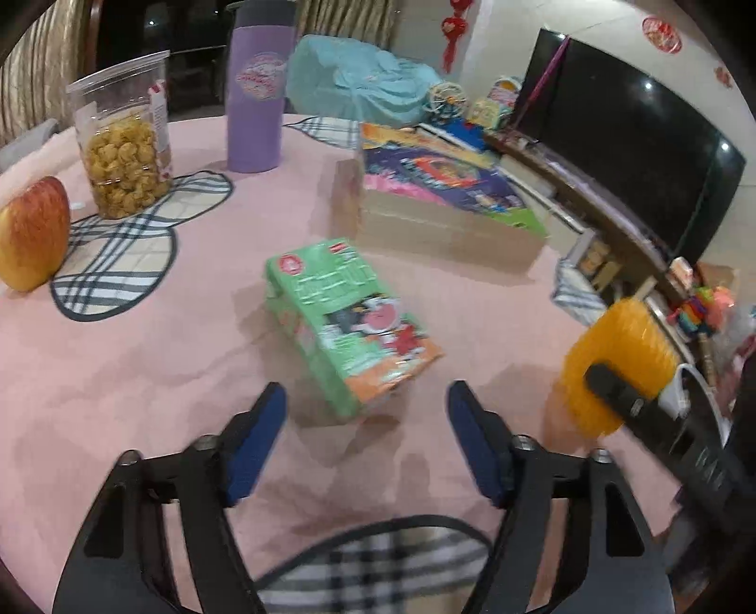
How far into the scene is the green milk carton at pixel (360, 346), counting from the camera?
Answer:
11.5 centimetres
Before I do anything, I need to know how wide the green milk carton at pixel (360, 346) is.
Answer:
4.9 centimetres
